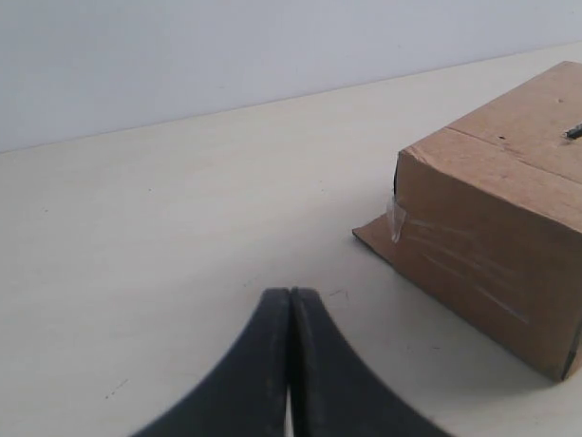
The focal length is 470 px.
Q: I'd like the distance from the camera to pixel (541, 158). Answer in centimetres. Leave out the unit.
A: 27.9
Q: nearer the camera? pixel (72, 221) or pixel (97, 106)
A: pixel (72, 221)
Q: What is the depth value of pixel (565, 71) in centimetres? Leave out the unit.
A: 36.4
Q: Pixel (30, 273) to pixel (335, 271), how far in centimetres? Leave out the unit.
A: 27.6
